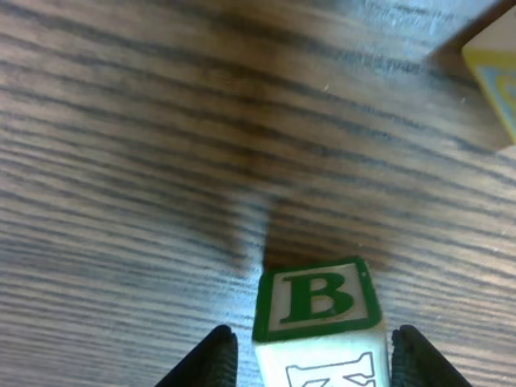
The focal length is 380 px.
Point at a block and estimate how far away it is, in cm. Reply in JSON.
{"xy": [319, 330], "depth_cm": 8.3}
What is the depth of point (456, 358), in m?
0.126
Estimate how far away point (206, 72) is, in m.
0.088
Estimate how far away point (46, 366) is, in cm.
12.3
